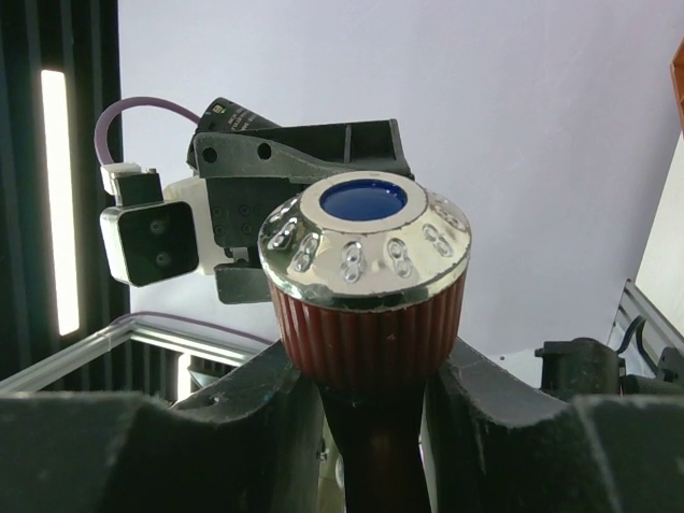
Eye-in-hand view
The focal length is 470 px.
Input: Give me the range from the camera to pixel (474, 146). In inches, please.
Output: 28.1 inches.
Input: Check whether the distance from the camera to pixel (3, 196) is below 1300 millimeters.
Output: No.
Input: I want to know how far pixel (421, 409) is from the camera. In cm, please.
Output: 9.8 centimeters.
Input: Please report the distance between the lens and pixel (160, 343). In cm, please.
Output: 97.6 centimeters.
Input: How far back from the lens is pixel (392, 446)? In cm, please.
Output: 9.5 centimeters.
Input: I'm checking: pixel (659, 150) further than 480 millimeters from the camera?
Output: Yes.
